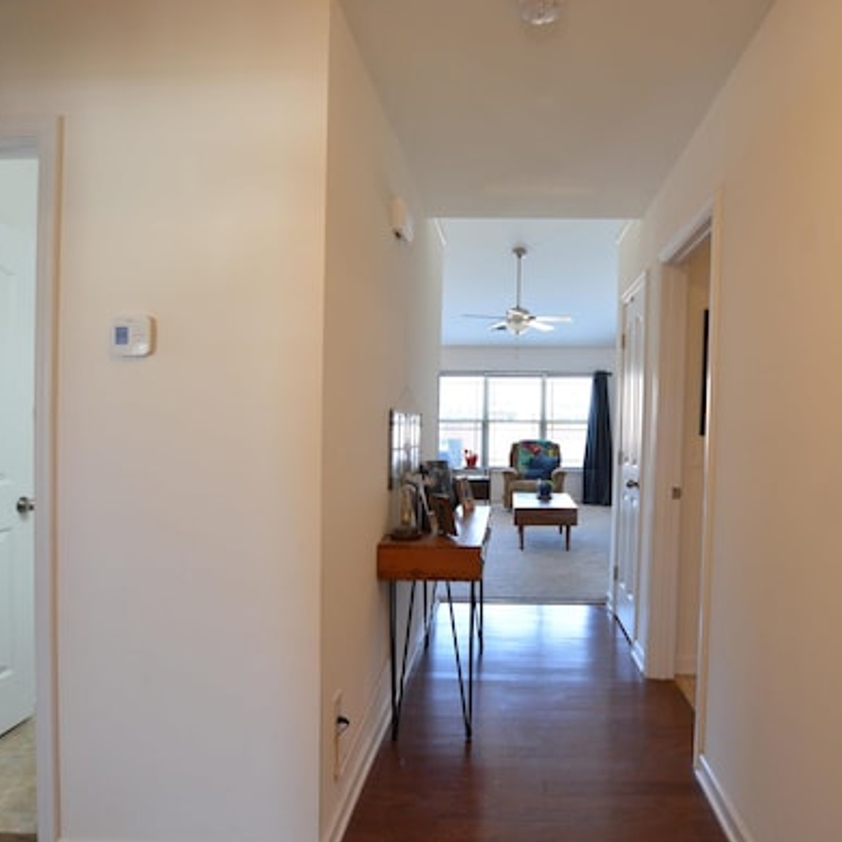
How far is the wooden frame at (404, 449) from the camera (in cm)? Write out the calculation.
Edges: (393, 409), (392, 489)
Actual span ≈ 37.6 cm
Span in the image = √((393 - 392)² + (489 - 409)²) = 80 px
Focal length ≈ 540 px
Distance = focal length · actual span / span in the image = 540 · 37.6 / 80 = 253.8 cm
